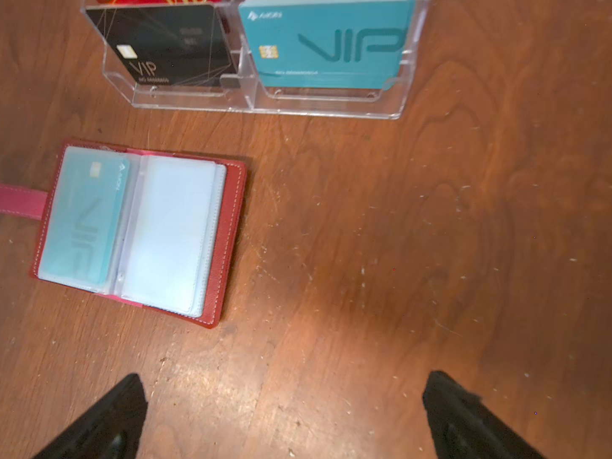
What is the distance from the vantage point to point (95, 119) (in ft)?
0.701

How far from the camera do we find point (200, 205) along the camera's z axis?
0.183m

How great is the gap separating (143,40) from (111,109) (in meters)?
0.070

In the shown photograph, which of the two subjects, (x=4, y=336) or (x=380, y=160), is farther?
(x=4, y=336)

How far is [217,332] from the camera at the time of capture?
184mm

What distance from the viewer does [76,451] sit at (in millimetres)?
60

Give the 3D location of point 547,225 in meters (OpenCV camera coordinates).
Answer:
(0.134, -0.002, 0.170)

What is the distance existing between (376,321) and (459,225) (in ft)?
0.237

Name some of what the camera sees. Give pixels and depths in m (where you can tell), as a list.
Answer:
- clear acrylic card stand [399,106]
- teal credit card [84,225]: 0.194 m
- red card holder [231,225]: 0.182 m

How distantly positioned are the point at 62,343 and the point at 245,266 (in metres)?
0.151

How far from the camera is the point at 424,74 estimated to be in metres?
0.185

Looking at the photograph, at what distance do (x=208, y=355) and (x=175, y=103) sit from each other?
169 millimetres

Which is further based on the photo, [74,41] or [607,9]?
[74,41]

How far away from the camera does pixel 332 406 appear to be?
17.2 cm

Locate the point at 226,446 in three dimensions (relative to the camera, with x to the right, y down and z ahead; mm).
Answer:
(-51, 127, 176)

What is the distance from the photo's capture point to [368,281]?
0.177 metres

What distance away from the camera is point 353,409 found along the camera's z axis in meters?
0.170

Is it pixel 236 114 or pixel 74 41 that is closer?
pixel 236 114
